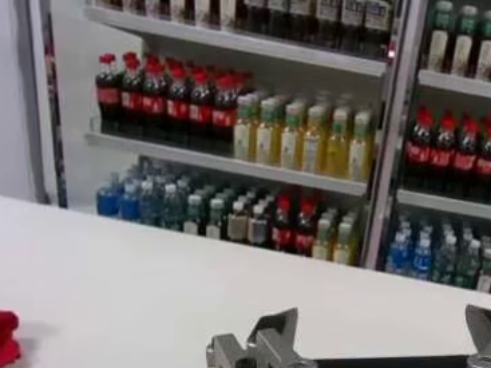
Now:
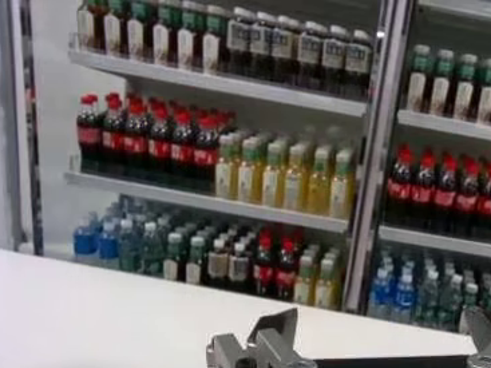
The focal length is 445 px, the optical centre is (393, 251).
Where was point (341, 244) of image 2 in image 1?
[359, 207]
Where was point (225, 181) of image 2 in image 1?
[243, 142]
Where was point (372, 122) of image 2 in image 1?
[391, 83]
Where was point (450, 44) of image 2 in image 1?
[472, 1]
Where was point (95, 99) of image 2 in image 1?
[113, 58]
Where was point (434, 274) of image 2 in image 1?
[452, 240]
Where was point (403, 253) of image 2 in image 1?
[421, 218]
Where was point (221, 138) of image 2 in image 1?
[239, 99]
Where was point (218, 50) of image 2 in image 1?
[236, 6]
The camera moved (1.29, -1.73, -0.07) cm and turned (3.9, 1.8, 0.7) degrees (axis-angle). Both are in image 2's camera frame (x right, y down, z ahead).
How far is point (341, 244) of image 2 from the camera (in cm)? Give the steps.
In image 1: (359, 207)
Lens distortion: small
Corrected for the turn = (359, 207) rotated by (-3.9, -1.8, -0.7) degrees = (345, 238)
Disparity in y = 238 - 244 = -6 px, too small to triangulate
Depth by eye ≈ 160.6 cm
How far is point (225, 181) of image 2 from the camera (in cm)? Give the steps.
In image 1: (243, 142)
Lens distortion: small
Corrected for the turn = (243, 142) rotated by (-3.9, -1.8, -0.7) degrees = (228, 175)
Disparity in y = 175 - 181 = -6 px, too small to triangulate
Depth by eye ≈ 136.5 cm
